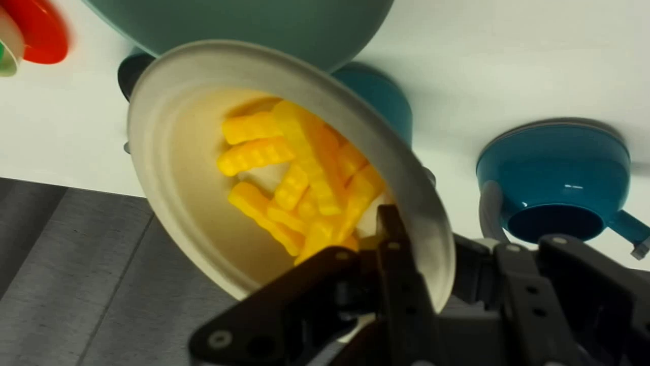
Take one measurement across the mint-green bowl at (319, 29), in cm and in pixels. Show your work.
Physical size ≈ 13.9 cm
Edge pixels: (124, 35), (372, 35)
Apparent size = 372 − 124 = 248 px
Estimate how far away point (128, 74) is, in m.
0.332
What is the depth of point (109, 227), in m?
0.899
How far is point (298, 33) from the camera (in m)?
0.238
